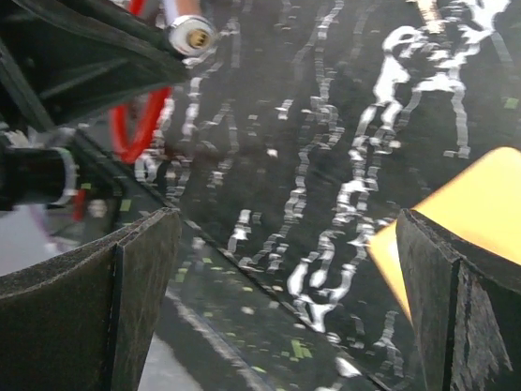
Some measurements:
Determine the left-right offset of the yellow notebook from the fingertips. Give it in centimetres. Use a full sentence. The sideways correction needed to align the end effector with the yellow notebook is 11.3 cm to the right.
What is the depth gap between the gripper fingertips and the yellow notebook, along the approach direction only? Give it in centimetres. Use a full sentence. Along where the gripper points, the separation between its tips and the yellow notebook is 4.3 cm.
